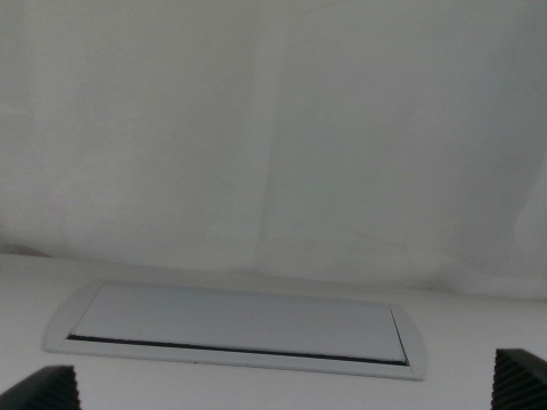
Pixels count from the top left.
Which one is farther, camera-wise: point (x=217, y=284) or point (x=351, y=390)?
point (x=217, y=284)
Compute the depth of point (x=323, y=346) in camera coordinates. In cm, please. No need to be exact. Leave out the unit.
47
In this picture, how far from the camera is point (x=255, y=182) (cm)? No need to be exact. Leave out the unit.
54
the camera and point (x=156, y=314) more than 70cm apart? Answer yes or no.
No.
Looking at this photo, what's the depth of point (x=441, y=182) (cm)? No need to be exact. Leave out the unit.
54
What distance is point (x=523, y=343) from the camera at (cm)? No need to be exact. Leave out the unit.
50
